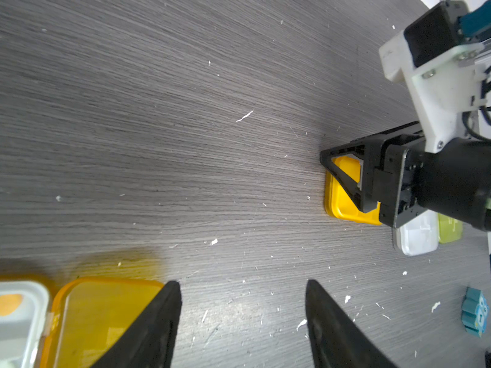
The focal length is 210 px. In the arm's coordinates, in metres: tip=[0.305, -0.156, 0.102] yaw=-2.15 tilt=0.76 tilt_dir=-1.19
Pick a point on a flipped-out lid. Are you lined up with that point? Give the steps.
Flipped-out lid: pixel (104, 312)
Where the gripper would land, going straight down: (188, 256)
Offset right in the image ≈ -0.056 m
Offset up in the image ≈ -0.026 m
Image right, in the arm's axes = (cos(yaw), sin(yaw)) = (cos(-2.15), sin(-2.15)) = (-0.547, -0.837)
Image up, in the arm's axes = (-sin(yaw), cos(yaw)) = (0.837, -0.547)
Move = offset right × image right + offset up × image up = -0.056 × (-0.547, -0.837) + (-0.026) × (0.837, -0.547) = (0.009, 0.061) m
Goal = tip + move = (0.305, -0.156) + (0.009, 0.061) = (0.314, -0.095) m
Distance to move = √(0.009² + 0.061²) = 0.062 m
Lined up (within 0.02 m)? 0.062 ≥ 0.02, so no
